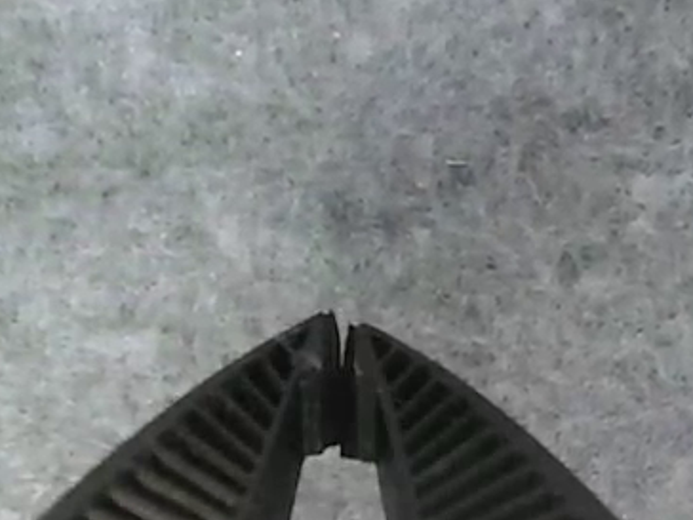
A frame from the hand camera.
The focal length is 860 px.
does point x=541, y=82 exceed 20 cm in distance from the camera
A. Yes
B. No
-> B.
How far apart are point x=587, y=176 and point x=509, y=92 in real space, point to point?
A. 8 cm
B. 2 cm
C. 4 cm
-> B.
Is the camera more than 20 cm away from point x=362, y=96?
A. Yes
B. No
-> B.
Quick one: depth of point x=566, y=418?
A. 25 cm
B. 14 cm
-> B.
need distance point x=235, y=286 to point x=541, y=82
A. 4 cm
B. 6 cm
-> B.
